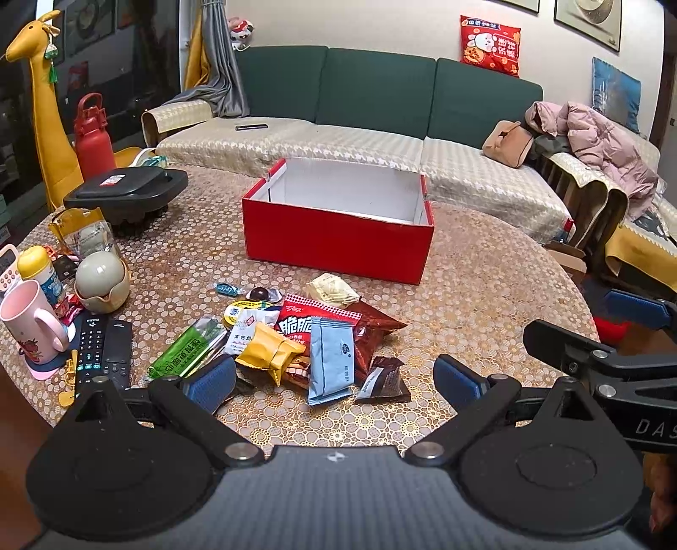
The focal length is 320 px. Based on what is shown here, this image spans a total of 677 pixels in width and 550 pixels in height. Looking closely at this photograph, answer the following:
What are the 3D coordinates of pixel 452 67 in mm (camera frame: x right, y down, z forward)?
(634, -1148, 1329)

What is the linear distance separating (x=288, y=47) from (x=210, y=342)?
1844 mm

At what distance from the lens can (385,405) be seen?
0.320 m

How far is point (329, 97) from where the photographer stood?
156.2 cm

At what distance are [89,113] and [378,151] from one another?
1.021m

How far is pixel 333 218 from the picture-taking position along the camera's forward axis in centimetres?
42.1

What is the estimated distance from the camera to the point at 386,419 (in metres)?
0.308

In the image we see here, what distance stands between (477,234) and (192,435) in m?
0.664

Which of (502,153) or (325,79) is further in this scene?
(325,79)

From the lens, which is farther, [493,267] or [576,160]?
[576,160]

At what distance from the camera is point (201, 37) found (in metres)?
1.333

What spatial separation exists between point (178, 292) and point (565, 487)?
484 millimetres

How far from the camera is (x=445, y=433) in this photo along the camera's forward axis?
6.6cm

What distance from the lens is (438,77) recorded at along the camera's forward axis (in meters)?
1.370

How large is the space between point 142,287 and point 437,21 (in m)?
1.922

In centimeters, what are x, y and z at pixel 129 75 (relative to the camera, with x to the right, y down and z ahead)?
(-133.9, -134.6, 140.6)

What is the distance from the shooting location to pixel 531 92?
4.066 ft

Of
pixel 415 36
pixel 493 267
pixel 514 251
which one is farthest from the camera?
pixel 415 36

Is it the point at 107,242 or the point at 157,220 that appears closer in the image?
the point at 107,242

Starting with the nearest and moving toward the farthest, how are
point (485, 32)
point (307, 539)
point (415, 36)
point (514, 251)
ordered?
point (307, 539)
point (514, 251)
point (485, 32)
point (415, 36)

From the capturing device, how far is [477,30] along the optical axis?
1191 millimetres

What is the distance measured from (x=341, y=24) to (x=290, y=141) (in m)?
0.964

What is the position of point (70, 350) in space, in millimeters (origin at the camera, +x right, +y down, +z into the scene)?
(-359, 93, 311)
